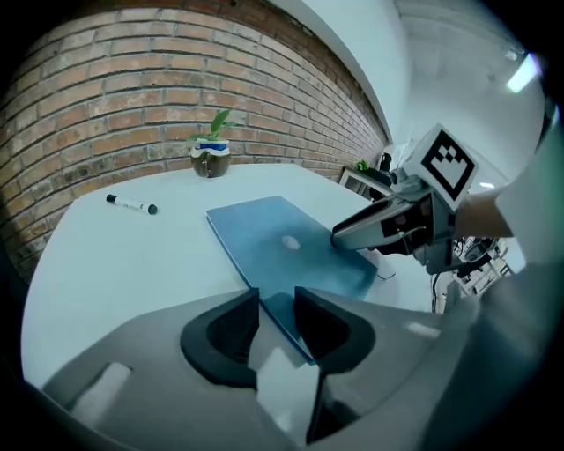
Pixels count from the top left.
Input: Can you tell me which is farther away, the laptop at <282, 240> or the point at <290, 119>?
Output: The point at <290, 119>
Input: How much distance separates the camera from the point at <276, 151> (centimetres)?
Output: 63.3 cm
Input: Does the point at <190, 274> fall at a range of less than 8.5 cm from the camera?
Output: No
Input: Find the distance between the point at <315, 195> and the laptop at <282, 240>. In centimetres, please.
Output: 22.3 cm
